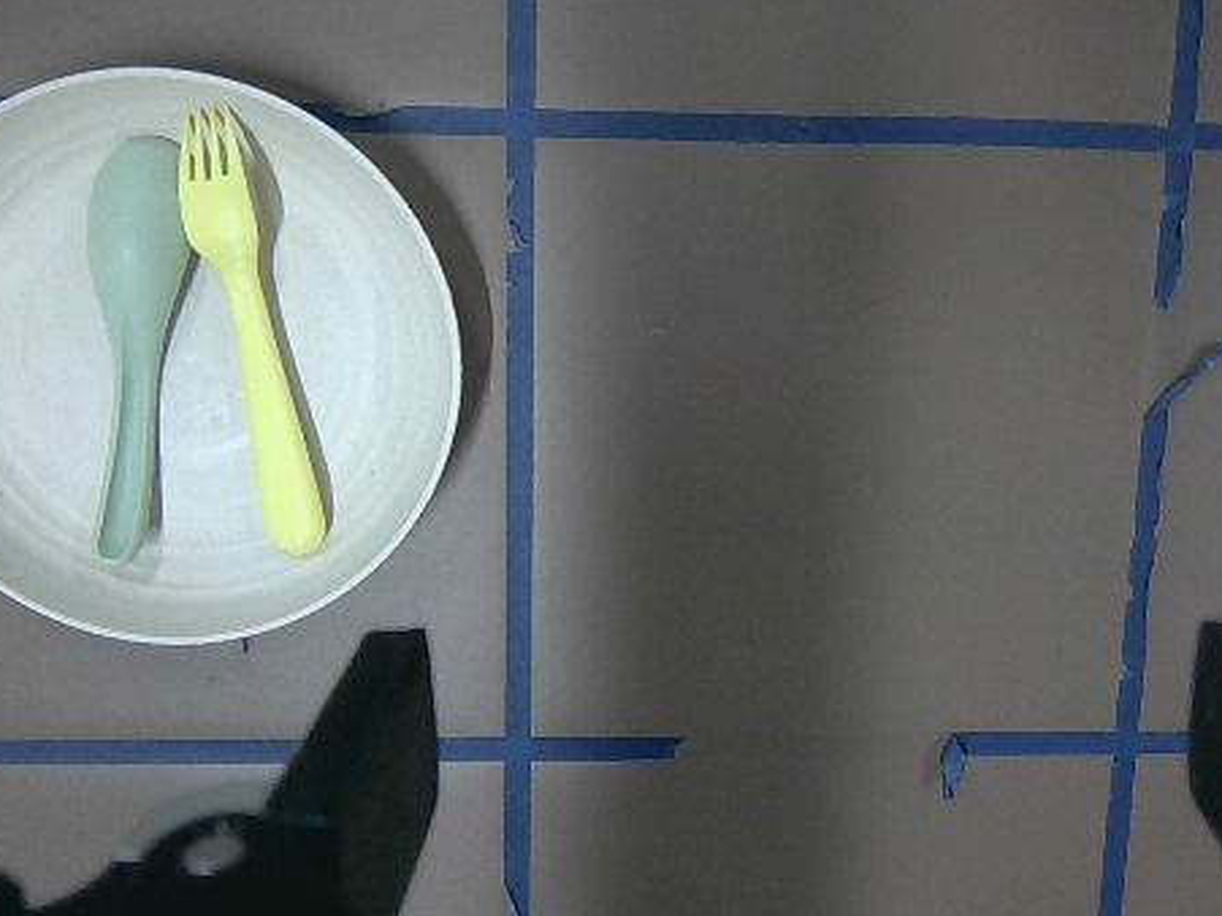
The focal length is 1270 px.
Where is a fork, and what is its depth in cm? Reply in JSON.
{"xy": [218, 210], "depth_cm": 42.5}
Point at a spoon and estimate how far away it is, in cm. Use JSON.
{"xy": [139, 250], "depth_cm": 42.9}
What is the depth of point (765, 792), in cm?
49.9
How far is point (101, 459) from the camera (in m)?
0.457
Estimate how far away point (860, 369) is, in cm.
47.1
